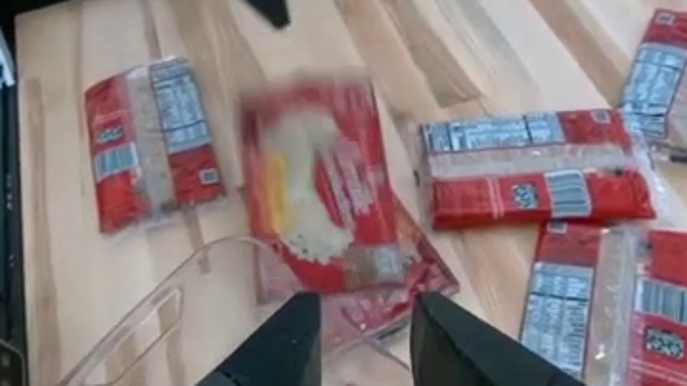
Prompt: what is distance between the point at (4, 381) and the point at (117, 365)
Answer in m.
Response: 0.072 metres

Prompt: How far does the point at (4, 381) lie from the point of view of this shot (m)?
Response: 0.385 metres

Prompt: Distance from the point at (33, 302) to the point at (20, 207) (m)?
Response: 0.094 metres

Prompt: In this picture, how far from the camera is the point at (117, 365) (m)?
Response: 0.420 metres

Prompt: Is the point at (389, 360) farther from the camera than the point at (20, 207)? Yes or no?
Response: no

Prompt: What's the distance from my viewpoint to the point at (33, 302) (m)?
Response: 0.451 metres

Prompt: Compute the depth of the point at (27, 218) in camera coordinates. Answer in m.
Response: 0.493 metres

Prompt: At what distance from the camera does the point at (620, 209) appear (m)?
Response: 0.458 metres

